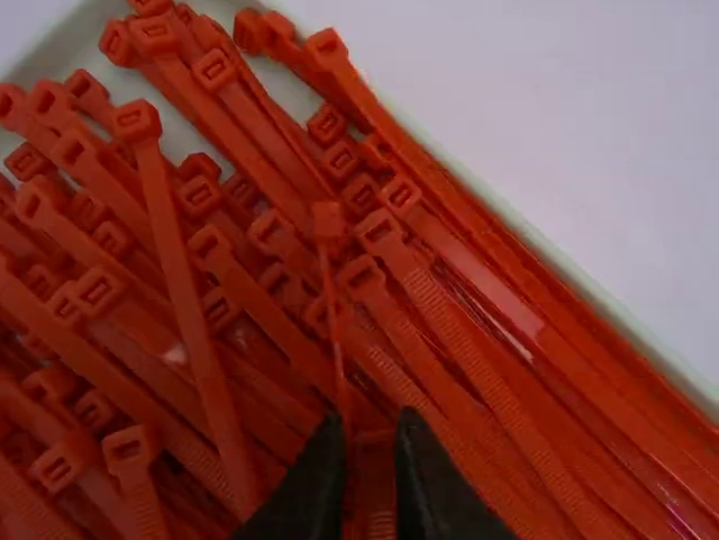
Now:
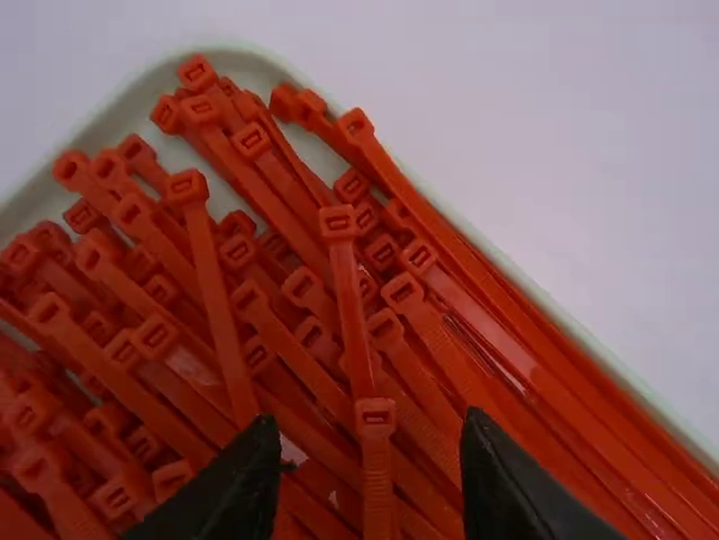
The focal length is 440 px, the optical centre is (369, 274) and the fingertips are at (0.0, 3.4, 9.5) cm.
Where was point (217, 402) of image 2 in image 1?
[173, 362]
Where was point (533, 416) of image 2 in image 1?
[532, 378]
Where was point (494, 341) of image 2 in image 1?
[488, 292]
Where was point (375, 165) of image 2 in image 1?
[350, 94]
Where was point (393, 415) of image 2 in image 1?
[373, 373]
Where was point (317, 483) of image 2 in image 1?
[282, 445]
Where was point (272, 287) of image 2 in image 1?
[237, 233]
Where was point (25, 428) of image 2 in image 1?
out of view
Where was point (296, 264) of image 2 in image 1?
[264, 209]
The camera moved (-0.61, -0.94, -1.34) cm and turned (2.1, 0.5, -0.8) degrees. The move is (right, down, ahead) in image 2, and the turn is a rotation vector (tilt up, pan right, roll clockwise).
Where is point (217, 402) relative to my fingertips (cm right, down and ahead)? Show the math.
In image 1: (173, 362)
Lens distortion: small
Without the rotation = (173, 362) rotated by (-2.1, -0.5, 0.8) degrees = (165, 376)
Parallax in x = 165 - 217 = -52 px
Pixels from centre = 165 - 369 = -204 px
Depth = (focal length * move right - pixels from centre * move ahead) / parallax = (440 * (-0.61) - (-204) * (-1.34)) / (-52) = (-268.4 - 273.36) / (-52) = -541.76 / (-52) = 10.4 cm
Right of the camera = (x - centre x) * depth / focal length = (217 - 369) * 10.4 / 440 = -3.6 cm
Down from the camera = (y - centre y) * depth / focal length = (402 - 274) * 10.4 / 440 = 3.0 cm
Offset = (right, down, depth) - fingertips = (-3.6, 3.0, 10.4) - (0.0, 3.4, 9.5) = (-3.6, -0.4, 0.9) cm
Would closing now pinch that exact spot? maybe
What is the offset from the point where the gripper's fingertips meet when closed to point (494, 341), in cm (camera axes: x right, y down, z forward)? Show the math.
In image 1: (488, 292)
Lens distortion: small
Without the rotation = (488, 292) rotated by (-2.1, -0.5, 0.8) degrees = (484, 310)
Parallax in y = 310 - 341 = -31 px
Pixels from centre = 310 - 274 = 36 px
Depth = (focal length * move down - pixels from centre * move ahead) / parallax = (440 * (-0.94) - 36 * (-1.34)) / (-31) = (-413.6 - (-48.24)) / (-31) = -365.36 / (-31) = 11.8 cm
Right of the camera = (x - centre x) * depth / focal length = (494 - 369) * 11.8 / 440 = 3.4 cm
Down from the camera = (y - centre y) * depth / focal length = (341 - 274) * 11.8 / 440 = 1.8 cm
Offset = (right, down, depth) - fingertips = (3.4, 1.8, 11.8) - (0.0, 3.4, 9.5) = (3.4, -1.6, 2.3) cm
Would closing now pinch that exact spot? no
